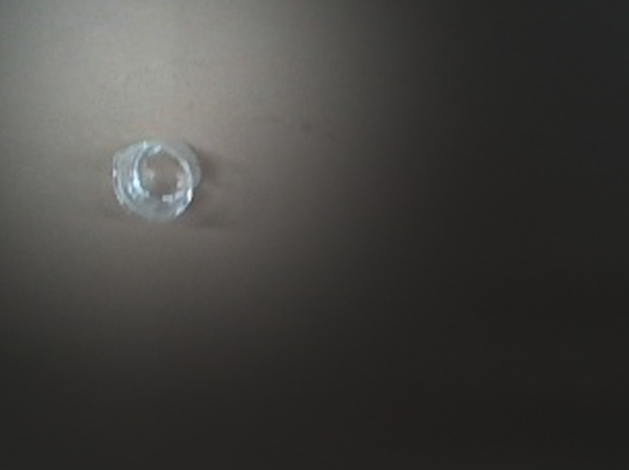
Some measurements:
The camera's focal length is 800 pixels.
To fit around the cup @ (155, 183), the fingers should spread 6.1 cm.
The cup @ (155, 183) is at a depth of 54.3 cm.
